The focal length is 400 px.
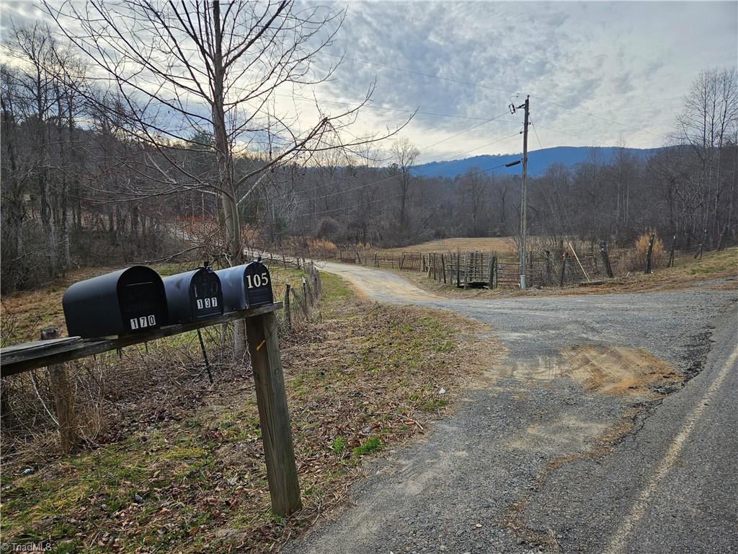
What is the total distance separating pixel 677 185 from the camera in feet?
117

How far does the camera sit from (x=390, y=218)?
6631 centimetres

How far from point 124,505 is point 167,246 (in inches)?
440

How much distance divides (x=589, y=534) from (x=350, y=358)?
18.8ft

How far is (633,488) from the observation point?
3.20 meters

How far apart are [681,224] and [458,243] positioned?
34.5 metres

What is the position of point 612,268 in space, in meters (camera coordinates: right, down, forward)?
(12.49, -0.43, 20.48)

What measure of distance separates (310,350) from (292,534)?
6.08m

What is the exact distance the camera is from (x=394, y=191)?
231 ft

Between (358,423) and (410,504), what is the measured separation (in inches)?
68.1

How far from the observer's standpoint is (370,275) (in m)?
30.3

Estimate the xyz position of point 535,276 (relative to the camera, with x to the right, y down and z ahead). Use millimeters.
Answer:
(8453, -18, 20297)

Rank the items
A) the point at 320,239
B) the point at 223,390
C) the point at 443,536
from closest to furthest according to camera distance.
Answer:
the point at 443,536, the point at 223,390, the point at 320,239

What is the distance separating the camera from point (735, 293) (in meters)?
10.8

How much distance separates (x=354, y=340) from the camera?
9.89 m

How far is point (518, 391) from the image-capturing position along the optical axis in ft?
18.4

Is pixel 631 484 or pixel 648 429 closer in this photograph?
pixel 631 484

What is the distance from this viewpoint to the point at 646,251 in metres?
20.1

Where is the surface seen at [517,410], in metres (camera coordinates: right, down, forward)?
(1.85, 1.66, 4.96)

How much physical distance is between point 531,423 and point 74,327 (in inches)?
175

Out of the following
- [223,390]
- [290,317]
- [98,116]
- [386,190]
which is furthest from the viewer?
[386,190]

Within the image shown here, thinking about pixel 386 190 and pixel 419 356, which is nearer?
pixel 419 356

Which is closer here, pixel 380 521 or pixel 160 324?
pixel 160 324
